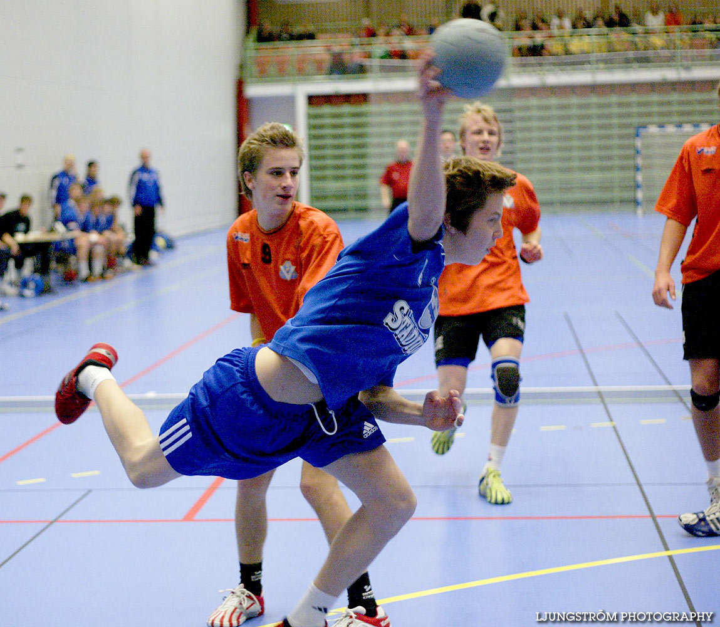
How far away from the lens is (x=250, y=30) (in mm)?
24891

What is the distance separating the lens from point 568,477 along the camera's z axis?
3.99 m

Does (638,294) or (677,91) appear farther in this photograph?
(677,91)

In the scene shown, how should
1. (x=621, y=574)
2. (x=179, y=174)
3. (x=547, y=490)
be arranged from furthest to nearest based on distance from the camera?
1. (x=179, y=174)
2. (x=547, y=490)
3. (x=621, y=574)

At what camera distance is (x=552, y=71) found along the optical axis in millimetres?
20844

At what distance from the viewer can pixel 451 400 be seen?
2238 millimetres

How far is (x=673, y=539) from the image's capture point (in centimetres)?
320

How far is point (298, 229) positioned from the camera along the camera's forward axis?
9.24 ft

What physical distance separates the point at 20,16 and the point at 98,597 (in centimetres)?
1117

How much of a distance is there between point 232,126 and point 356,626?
71.2 feet

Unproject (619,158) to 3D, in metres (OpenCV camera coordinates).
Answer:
(7.13, -4.24, 22.34)

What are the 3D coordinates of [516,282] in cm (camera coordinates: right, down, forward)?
(77, -15, 400)

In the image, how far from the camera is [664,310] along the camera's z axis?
829 centimetres

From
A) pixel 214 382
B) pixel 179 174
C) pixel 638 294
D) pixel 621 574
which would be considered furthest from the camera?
pixel 179 174

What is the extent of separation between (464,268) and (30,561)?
2291 millimetres

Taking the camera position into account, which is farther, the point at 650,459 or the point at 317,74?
the point at 317,74

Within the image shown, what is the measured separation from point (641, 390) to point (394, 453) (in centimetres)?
196

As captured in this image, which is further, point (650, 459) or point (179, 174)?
point (179, 174)

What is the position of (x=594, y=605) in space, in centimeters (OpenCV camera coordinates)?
(77, 96, 268)

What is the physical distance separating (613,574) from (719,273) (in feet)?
4.07

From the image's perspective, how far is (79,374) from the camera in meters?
2.87

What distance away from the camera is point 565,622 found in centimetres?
257

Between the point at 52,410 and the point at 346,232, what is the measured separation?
1206cm
